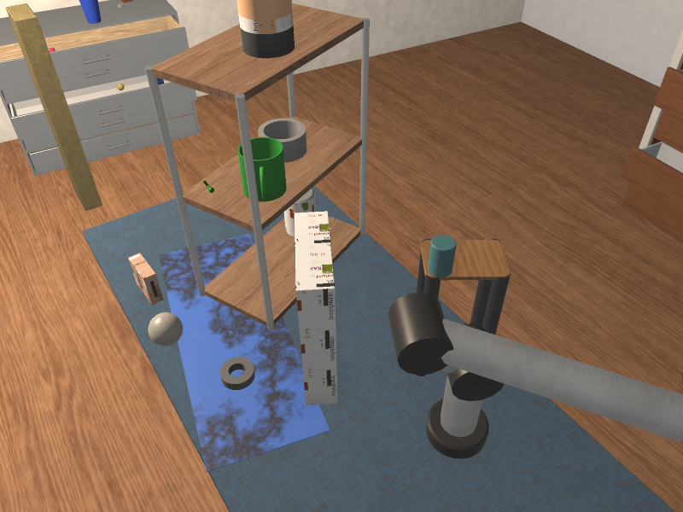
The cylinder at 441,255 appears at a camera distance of 920 millimetres.
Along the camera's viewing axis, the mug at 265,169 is 1053 millimetres out.
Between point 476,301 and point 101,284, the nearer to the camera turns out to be point 476,301.
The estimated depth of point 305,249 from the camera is 949 millimetres.
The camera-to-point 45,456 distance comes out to 1731 millimetres.
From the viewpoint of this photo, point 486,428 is 997 millimetres away.
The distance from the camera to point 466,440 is 981 millimetres.
